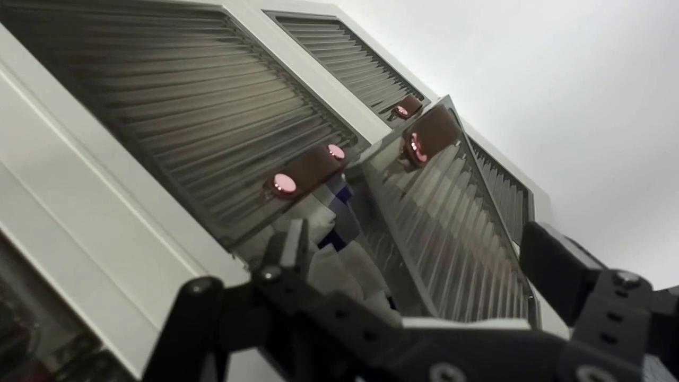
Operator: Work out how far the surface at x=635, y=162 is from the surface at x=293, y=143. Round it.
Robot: About 51 cm
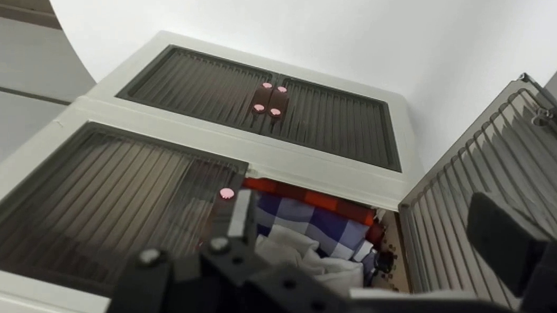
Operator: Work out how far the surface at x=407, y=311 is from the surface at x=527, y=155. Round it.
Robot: About 29 cm
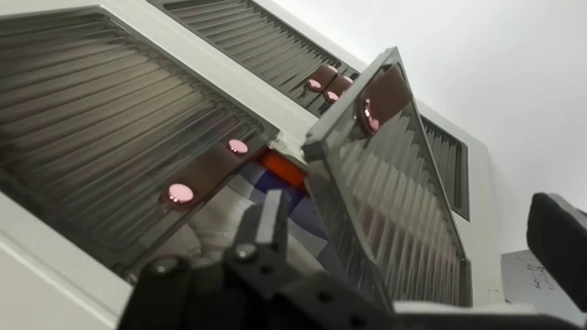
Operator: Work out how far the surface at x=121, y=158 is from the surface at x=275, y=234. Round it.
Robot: About 18 cm
